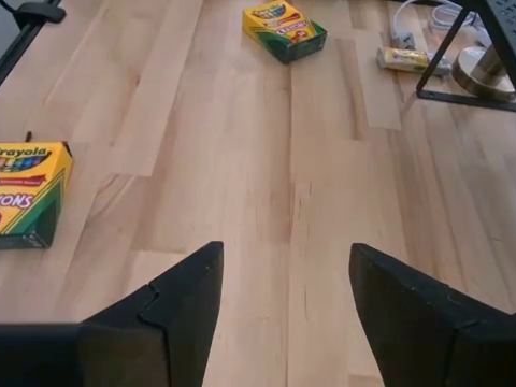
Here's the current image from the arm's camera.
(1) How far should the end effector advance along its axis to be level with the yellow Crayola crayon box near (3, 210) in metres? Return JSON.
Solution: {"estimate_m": 0.162}
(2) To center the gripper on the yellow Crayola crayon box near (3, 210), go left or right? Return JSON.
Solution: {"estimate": "left"}
